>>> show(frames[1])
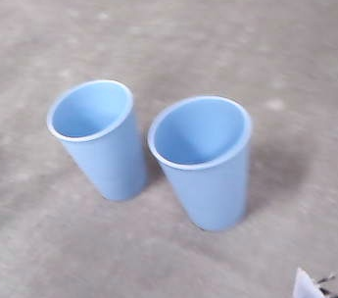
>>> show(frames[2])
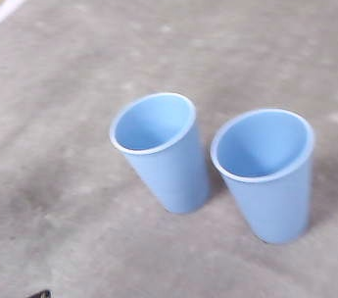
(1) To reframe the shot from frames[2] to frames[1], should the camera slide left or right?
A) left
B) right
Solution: B) right
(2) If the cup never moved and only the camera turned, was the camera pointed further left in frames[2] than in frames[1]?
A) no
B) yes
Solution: B) yes
